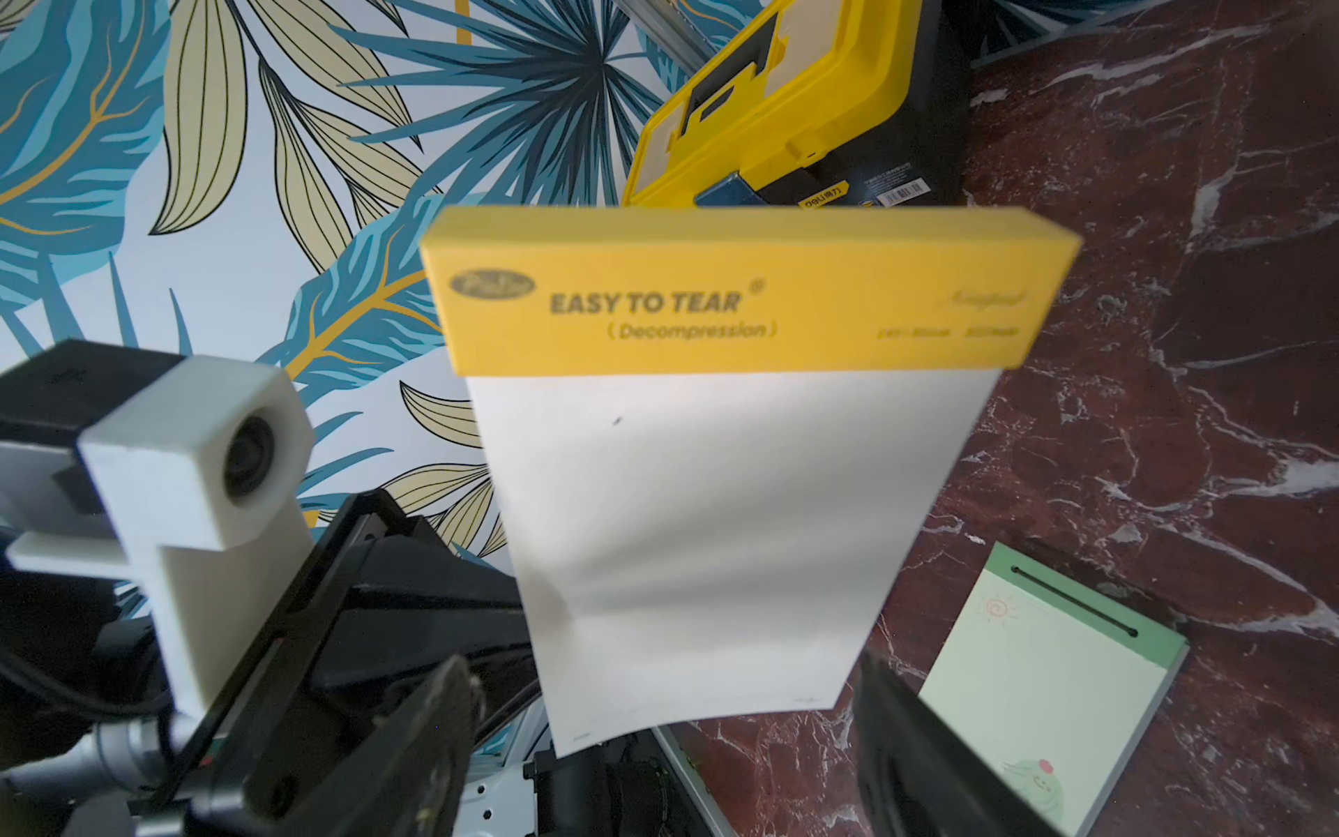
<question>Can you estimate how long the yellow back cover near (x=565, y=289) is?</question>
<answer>8.9 centimeters</answer>
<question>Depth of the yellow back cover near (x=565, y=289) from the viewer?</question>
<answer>6.4 centimeters</answer>
